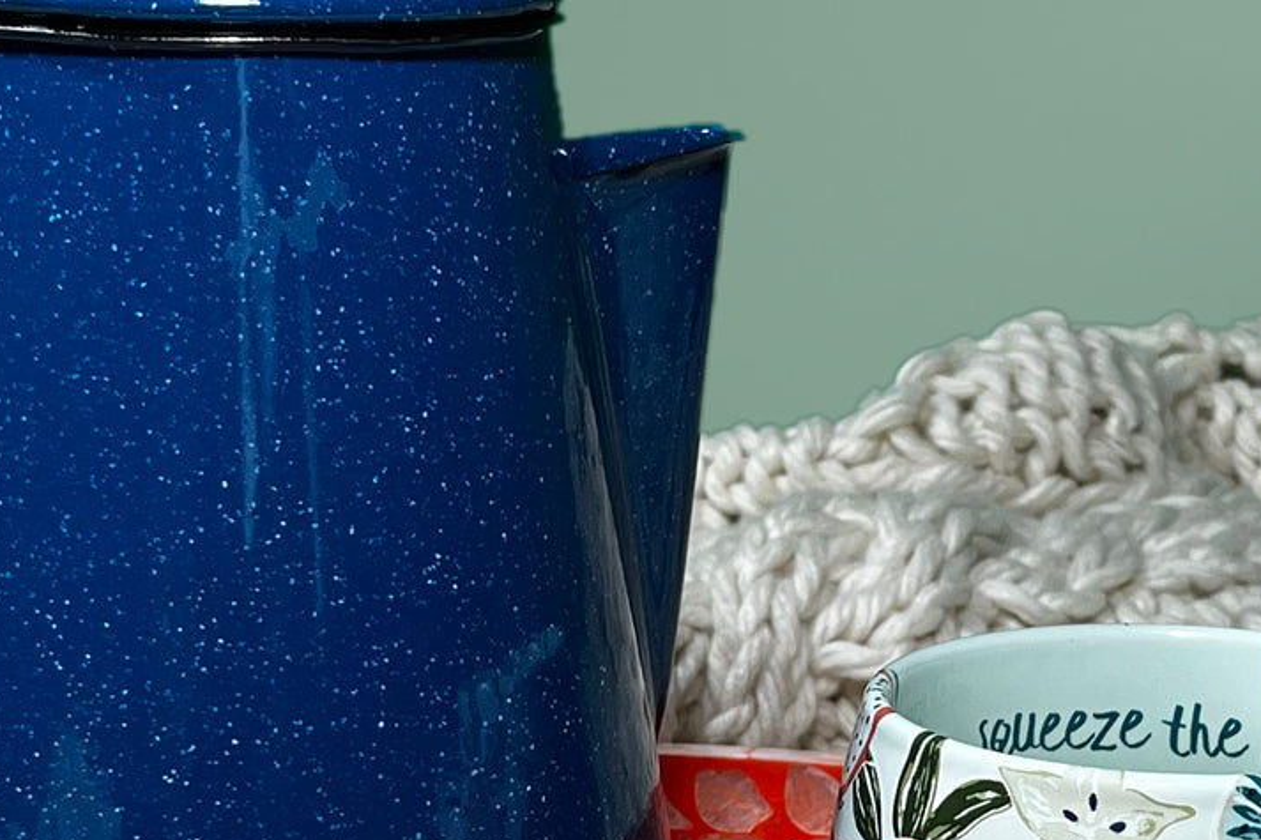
<question>Which is nearer in depth, the spot at pixel [358, 6] or the coffee pot spout at [653, 336]?</question>
<answer>the spot at pixel [358, 6]</answer>
<question>Camera-to-spot at pixel [715, 623] range? No need to be exact. Say it as you would aloud.</question>
<answer>eighty-nine centimetres</answer>
<question>Work out how far the spot at pixel [267, 214] is from the camera's viewpoint. No need to be exact. Say it as you would aloud.</question>
<answer>sixty-one centimetres</answer>
